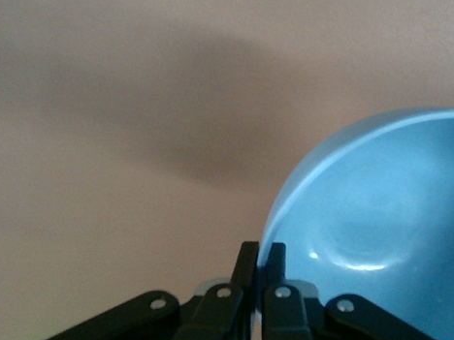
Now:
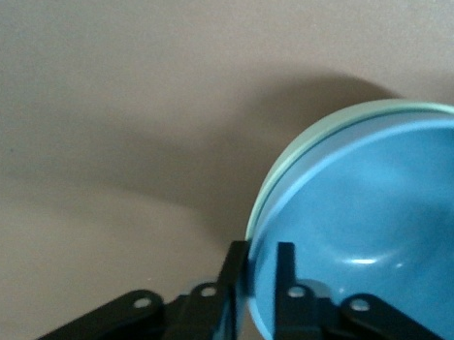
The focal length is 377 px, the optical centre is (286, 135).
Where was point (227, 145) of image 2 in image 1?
hidden
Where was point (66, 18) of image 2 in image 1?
[274, 189]
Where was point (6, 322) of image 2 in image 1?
hidden
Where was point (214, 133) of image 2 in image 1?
hidden
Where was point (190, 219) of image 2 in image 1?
hidden
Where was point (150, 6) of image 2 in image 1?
hidden
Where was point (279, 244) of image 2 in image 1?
on the gripper
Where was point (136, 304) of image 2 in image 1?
on the gripper
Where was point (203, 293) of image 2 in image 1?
on the gripper
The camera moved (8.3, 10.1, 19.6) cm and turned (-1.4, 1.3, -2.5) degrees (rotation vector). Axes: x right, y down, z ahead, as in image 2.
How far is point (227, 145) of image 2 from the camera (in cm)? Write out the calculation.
In image 1: hidden, so can't triangulate
Depth by eye ≈ 20.7 cm
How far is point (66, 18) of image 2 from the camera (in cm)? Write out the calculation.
In image 1: (274, 189)
Lens distortion: small
With the camera's turn undone = (274, 189) rotated by (1.4, -1.3, 2.5) degrees = (263, 179)
Disparity in x = 263 - 66 = 197 px
Pixels from centre = 263 - 286 = -23 px
Depth = (focal length × move right - pixels from centre × move ahead) / disparity = (377 × 8.3 - (-23) × 19.6) / 197 = (3129.1 - (-450.8)) / 197 = 3579.9 / 197 = 18.2 cm
